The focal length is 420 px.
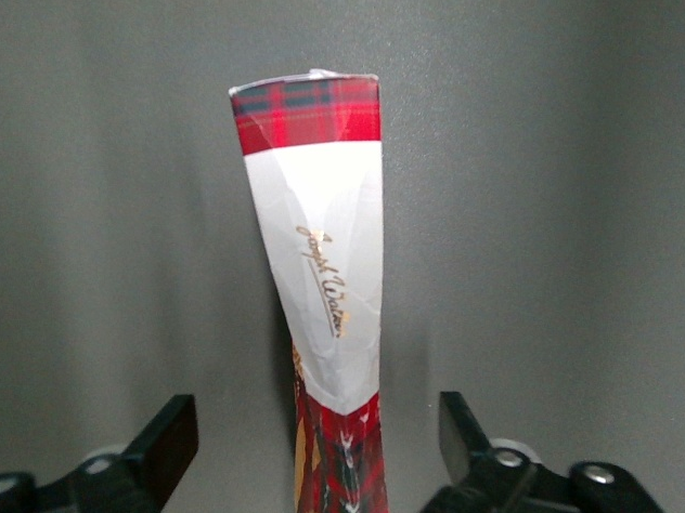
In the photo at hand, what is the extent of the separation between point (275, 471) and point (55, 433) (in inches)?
4.87

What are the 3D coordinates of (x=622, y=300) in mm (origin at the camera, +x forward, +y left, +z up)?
(233, -158, -25)

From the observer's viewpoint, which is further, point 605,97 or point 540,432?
point 540,432

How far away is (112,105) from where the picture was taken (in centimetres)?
21.2

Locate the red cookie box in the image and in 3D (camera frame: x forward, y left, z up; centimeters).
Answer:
(322, 279), at (12.1, 0.6, -0.7)

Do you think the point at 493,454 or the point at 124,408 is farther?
the point at 124,408

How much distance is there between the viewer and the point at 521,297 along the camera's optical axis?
0.231 m

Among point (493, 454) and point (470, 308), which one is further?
point (470, 308)

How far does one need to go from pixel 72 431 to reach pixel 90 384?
0.030 m

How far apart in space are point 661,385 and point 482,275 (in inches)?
5.01

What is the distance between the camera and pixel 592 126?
0.726 ft

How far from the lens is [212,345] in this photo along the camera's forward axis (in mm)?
229

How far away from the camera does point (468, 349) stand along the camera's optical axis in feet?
0.767

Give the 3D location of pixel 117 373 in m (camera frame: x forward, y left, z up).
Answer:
(0.229, 0.123, -0.065)

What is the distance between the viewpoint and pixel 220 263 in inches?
8.81

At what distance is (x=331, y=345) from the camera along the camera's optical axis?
0.121 metres

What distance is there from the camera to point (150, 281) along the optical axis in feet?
0.734

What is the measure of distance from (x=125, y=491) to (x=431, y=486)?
202 millimetres
